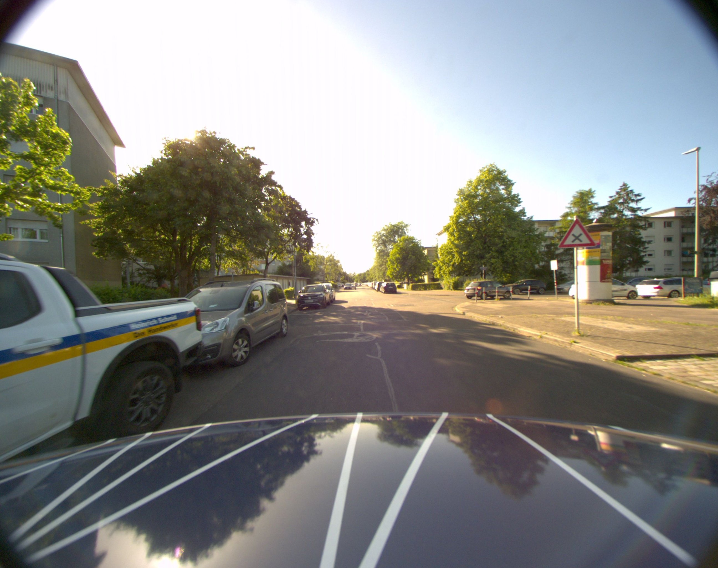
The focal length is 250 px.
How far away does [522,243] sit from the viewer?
30965mm

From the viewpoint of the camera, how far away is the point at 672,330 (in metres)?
6.88

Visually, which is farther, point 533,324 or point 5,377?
point 533,324

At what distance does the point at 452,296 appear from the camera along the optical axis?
24875 mm

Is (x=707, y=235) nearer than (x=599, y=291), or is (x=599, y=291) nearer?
(x=599, y=291)

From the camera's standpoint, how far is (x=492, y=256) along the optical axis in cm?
3197

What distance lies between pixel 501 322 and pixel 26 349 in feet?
35.3

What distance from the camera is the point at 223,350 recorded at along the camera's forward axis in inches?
177

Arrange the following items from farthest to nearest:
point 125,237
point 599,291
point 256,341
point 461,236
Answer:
point 461,236 → point 125,237 → point 599,291 → point 256,341

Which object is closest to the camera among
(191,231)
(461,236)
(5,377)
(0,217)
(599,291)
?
(5,377)

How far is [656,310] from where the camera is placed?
1043 centimetres

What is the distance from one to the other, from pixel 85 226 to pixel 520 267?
42342 millimetres

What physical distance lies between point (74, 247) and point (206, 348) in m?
21.0

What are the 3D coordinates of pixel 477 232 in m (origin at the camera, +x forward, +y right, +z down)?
(33.23, 15.40, -7.16)

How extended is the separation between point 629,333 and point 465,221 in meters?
32.0

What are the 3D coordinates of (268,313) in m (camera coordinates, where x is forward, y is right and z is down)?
(6.67, -2.42, 0.70)

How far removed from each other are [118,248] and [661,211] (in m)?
86.4

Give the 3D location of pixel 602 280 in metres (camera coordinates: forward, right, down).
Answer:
(12.90, 12.39, -0.34)

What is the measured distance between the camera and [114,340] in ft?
7.85

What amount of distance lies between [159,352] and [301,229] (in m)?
23.9

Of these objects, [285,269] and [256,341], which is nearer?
[256,341]

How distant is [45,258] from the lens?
636 inches

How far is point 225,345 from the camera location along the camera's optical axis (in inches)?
177
